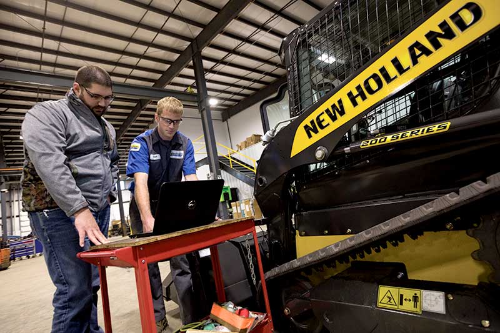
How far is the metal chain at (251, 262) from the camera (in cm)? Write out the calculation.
Edge pixels: (249, 238), (253, 285)
Actual size ≈ 32.8 cm
Size in the image = sqrt((253 - 249)^2 + (285 - 238)^2) = 47 px
Focal length ≈ 270 px
Distance = focal length * actual size / size in the image = 270 * 32.8 / 47 = 188.4 cm
